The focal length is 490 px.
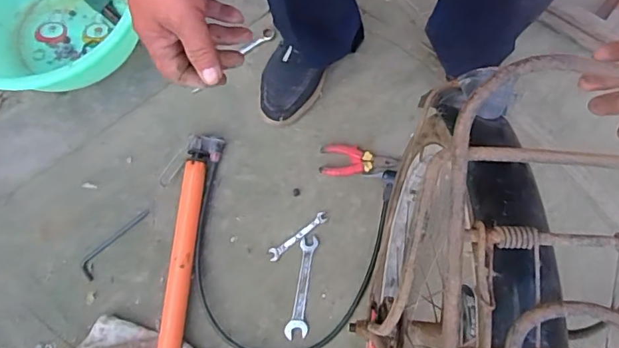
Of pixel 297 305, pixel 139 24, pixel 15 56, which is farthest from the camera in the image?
pixel 15 56

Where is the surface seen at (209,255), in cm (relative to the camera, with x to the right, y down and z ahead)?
(-16.0, 13.0, 81.9)

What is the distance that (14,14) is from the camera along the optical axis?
91.0 cm

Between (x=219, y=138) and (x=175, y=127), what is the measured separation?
0.089 meters

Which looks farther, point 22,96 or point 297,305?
point 22,96

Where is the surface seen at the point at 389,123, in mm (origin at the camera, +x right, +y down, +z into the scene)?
(143, -90, 856)

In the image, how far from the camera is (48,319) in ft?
2.666

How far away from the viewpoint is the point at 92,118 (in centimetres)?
91.2

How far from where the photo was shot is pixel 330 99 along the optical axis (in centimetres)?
88.3

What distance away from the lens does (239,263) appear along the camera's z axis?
0.815 metres

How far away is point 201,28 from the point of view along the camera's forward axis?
39.1 centimetres

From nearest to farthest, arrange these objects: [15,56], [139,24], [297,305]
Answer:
1. [139,24]
2. [297,305]
3. [15,56]

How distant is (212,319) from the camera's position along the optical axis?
79.0 cm

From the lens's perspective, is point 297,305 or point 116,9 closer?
point 297,305

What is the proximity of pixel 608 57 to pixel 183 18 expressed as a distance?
13.63 inches

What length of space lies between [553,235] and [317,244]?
0.568 metres

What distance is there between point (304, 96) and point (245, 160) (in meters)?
0.151

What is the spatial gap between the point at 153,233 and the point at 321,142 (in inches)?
12.48

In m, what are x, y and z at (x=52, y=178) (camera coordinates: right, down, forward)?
(-0.441, 0.006, 0.888)

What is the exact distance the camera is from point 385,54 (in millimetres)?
907

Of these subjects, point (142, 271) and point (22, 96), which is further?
point (22, 96)

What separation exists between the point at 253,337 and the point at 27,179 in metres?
0.476

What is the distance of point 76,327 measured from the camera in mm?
803
